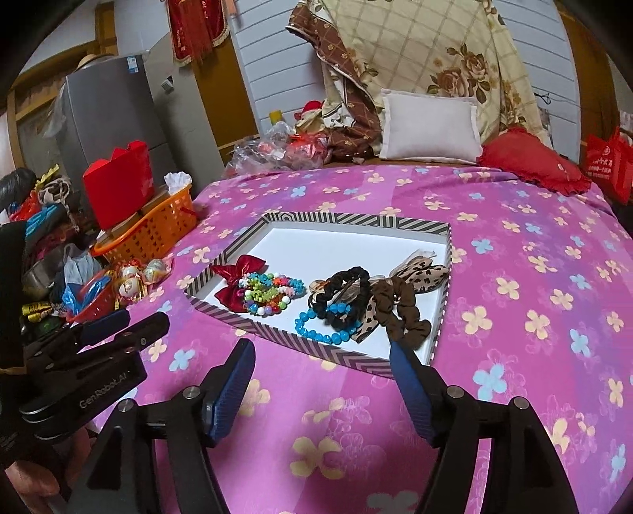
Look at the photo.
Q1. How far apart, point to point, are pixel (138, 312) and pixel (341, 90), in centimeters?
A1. 102.2

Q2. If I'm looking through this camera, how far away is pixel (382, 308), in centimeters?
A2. 23.9

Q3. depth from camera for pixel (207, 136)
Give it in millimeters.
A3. 1256

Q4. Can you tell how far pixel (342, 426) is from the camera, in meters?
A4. 0.181

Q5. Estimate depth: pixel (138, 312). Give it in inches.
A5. 14.6

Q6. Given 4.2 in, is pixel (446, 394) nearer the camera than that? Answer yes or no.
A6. Yes

